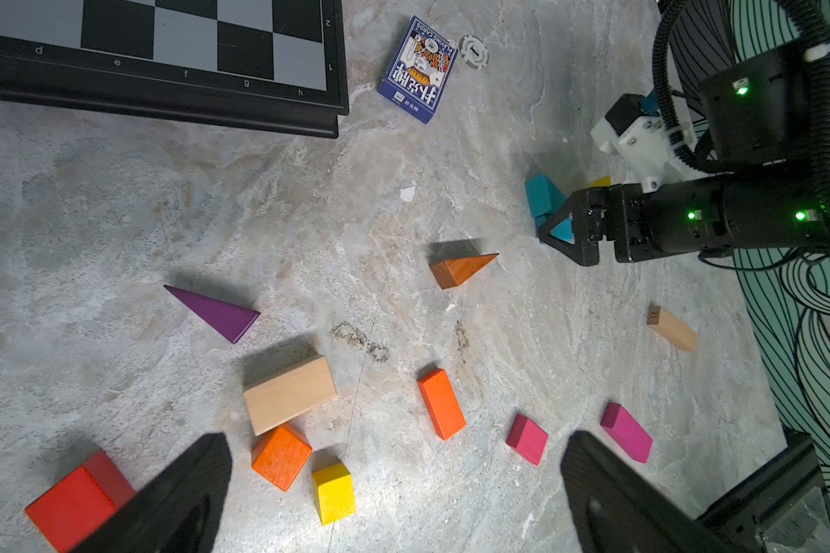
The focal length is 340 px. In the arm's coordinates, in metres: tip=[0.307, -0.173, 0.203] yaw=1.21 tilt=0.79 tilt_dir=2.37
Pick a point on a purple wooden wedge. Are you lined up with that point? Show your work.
Purple wooden wedge: at (223, 314)
Going straight down, the gripper lands at: (306, 383)
Offset right in the image ≈ -0.058 m
Offset up in the image ≈ 0.043 m
Image right, in the arm's axes = (cos(yaw), sin(yaw)) = (cos(1.21), sin(1.21)) = (0.353, 0.936)
Image up, in the arm's axes = (-sin(yaw), cos(yaw)) = (-0.936, 0.353)
Move = offset right × image right + offset up × image up = -0.058 × (0.353, 0.936) + 0.043 × (-0.936, 0.353) = (-0.061, -0.039) m
Goal = tip + move = (0.307, -0.173) + (-0.061, -0.039) = (0.246, -0.212) m
Distance to move = √((-0.061)² + (-0.039)²) = 0.072 m
Lined up (within 0.02 m)? 0.072 ≥ 0.02, so no
